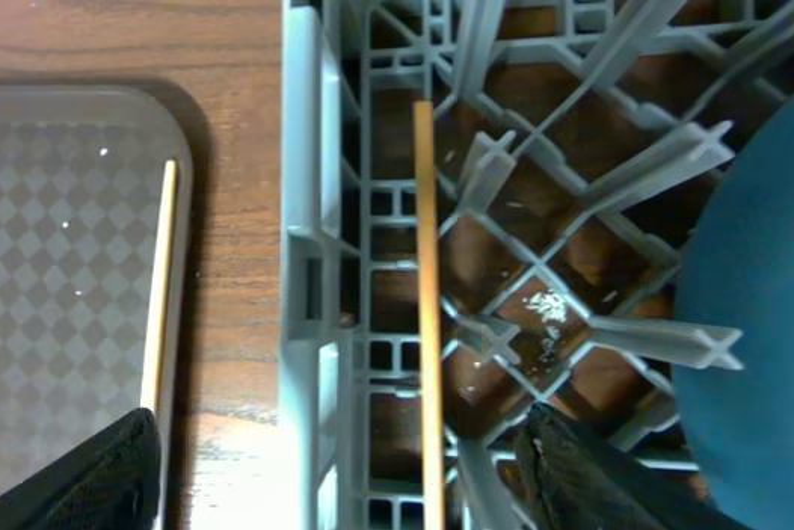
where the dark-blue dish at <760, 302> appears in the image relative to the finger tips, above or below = above
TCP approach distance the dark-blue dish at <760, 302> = 4.1 centimeters
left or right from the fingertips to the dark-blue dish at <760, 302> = right
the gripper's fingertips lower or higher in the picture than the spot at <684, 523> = higher
